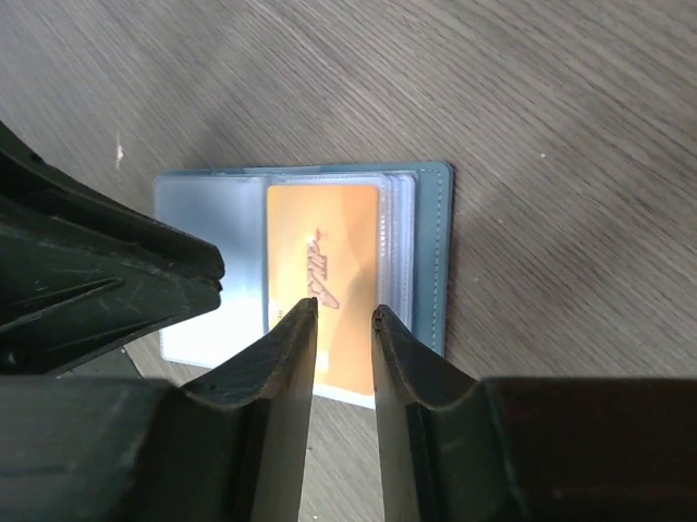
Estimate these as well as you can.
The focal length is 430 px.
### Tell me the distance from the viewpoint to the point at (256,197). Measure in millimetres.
192 millimetres from the camera.

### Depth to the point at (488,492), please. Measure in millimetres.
The camera is 35 millimetres from the point at (488,492).

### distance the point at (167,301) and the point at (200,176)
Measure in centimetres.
Around 7 centimetres.

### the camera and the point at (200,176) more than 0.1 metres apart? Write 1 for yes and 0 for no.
1

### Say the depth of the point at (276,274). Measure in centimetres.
Approximately 19 centimetres.

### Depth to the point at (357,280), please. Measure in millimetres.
Roughly 170 millimetres.

